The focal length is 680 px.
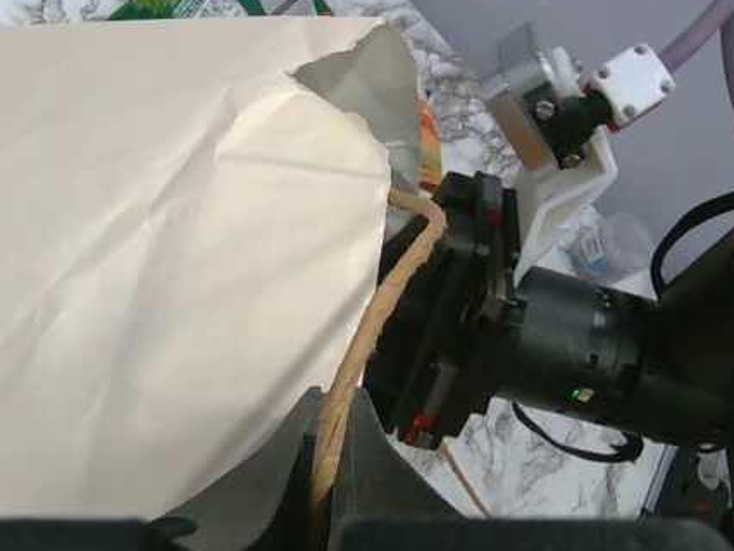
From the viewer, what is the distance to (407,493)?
0.08 metres

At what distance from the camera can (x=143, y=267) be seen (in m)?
0.17

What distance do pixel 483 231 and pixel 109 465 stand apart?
14.6 centimetres

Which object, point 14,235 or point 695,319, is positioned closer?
point 14,235

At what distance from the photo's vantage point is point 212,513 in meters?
0.08

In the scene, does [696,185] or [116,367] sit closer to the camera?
[116,367]

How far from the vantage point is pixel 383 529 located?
0.03 m

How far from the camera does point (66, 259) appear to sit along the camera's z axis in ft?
0.54

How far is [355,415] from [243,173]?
0.09 m

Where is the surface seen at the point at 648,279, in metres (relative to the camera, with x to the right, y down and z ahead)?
(0.300, 0.005, 0.719)

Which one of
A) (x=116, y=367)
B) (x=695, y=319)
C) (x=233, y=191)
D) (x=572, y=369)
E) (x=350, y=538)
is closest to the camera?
(x=350, y=538)

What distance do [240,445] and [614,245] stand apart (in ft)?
1.82

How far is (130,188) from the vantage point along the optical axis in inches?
7.06

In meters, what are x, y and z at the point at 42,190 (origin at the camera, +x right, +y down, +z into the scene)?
(-0.086, -0.022, 0.180)

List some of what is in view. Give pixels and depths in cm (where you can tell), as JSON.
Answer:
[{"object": "thin twine handle", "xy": [402, 269]}, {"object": "tall cream paper bag", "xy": [64, 241], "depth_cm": 16.9}]

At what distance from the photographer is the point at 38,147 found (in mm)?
190

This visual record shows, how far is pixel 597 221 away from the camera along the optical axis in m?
0.71

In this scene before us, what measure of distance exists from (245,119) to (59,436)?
101mm
